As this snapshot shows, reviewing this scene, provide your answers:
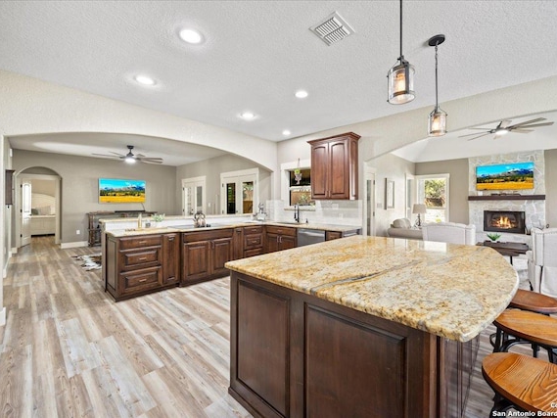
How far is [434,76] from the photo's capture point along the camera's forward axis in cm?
265

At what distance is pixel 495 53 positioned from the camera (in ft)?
7.23

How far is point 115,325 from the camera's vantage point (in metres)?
2.75

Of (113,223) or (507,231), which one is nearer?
(113,223)

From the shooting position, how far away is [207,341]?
240cm

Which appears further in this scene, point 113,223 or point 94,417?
point 113,223

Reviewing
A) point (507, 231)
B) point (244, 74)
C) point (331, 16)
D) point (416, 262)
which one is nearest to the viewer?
point (416, 262)

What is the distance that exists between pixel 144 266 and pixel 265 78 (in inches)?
114

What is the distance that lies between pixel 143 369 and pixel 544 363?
247 cm

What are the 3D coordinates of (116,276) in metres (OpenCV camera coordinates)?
(-2.04, 0.86, 3.35)

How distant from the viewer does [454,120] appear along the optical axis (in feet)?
10.6

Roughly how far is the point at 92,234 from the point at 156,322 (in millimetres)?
6395

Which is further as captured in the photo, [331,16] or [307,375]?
[331,16]

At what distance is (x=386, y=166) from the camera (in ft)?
20.8

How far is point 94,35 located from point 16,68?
1253 millimetres

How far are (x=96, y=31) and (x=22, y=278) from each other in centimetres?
449

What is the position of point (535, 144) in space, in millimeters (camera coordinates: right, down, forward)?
(6403, -1603, 5899)

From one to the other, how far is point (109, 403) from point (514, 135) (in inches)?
343

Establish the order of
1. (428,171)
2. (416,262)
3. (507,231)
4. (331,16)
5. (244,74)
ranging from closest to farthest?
(416,262)
(331,16)
(244,74)
(507,231)
(428,171)

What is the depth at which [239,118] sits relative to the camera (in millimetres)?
4190

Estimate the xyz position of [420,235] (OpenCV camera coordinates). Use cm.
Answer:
(316, 58, 541)

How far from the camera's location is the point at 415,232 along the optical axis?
18.3ft

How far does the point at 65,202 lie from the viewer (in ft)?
25.1
